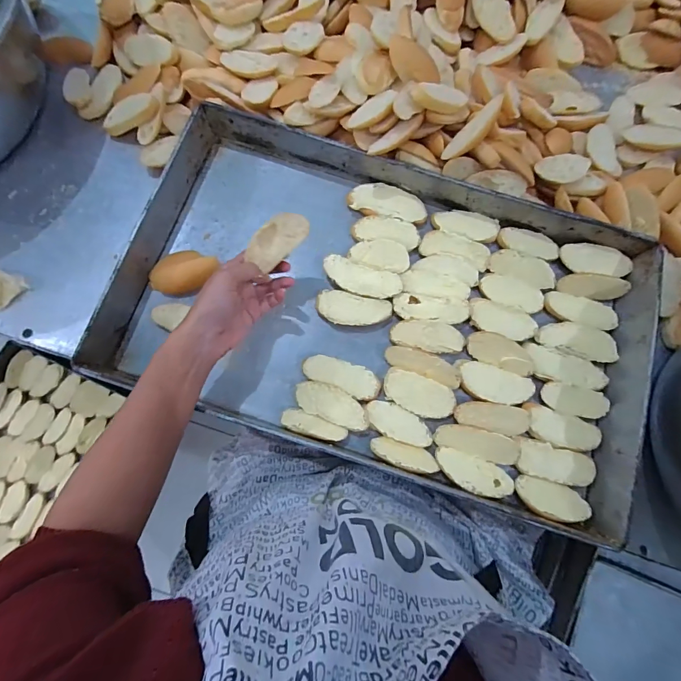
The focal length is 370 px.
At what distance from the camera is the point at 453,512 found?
0.47 metres

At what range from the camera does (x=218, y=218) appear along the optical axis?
51.1 centimetres

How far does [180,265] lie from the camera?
0.48 meters

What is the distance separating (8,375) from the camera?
89.2 cm

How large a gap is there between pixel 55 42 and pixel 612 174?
86.9 cm

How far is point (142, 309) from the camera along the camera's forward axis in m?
0.48

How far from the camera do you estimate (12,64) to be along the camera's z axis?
47.3cm

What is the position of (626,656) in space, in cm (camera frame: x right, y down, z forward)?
(47.3, 51.9, 63.4)

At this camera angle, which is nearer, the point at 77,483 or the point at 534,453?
the point at 77,483

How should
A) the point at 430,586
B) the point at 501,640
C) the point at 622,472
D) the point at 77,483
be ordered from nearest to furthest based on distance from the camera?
the point at 501,640, the point at 430,586, the point at 77,483, the point at 622,472

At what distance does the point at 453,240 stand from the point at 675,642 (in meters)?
0.77

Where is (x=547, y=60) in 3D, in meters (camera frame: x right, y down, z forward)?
(0.326, -0.440, 0.558)

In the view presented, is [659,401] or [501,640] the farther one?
[659,401]

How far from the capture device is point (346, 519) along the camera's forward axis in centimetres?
26.0

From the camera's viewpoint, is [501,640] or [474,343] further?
[474,343]

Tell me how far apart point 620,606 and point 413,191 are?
0.74m

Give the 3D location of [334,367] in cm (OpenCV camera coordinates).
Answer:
(-0.6, 3.2, 46.0)

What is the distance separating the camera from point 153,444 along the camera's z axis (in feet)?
1.14

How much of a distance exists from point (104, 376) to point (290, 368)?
20.2 cm

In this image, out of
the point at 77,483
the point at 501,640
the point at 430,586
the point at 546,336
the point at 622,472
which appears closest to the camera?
the point at 501,640

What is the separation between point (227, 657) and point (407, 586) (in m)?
0.12

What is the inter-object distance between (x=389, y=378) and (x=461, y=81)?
41.7 cm

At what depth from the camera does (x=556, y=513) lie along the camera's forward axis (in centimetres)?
41.4
